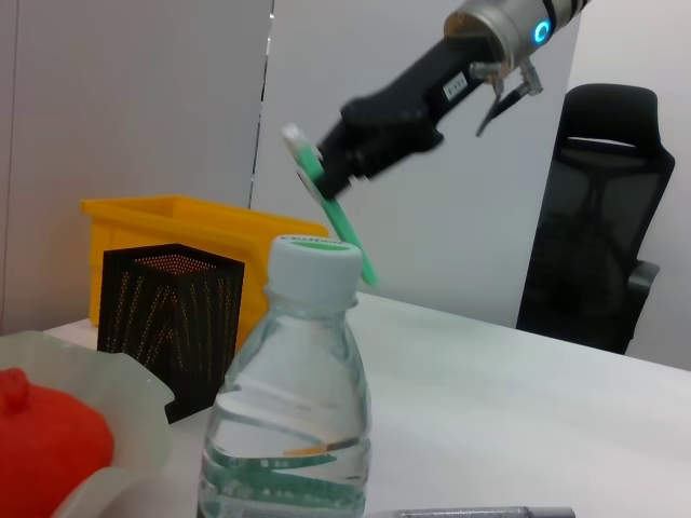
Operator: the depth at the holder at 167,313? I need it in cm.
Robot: It's roughly 43.7 cm from the lens.
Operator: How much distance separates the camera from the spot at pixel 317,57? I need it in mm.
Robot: About 894 mm from the camera.
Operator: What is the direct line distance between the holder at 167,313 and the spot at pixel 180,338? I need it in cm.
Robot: approx 2.1 cm
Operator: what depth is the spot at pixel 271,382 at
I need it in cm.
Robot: I'd estimate 21.2 cm.
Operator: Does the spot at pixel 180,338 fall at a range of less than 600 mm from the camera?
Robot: yes
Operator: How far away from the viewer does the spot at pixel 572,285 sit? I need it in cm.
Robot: I'd say 223.3 cm.
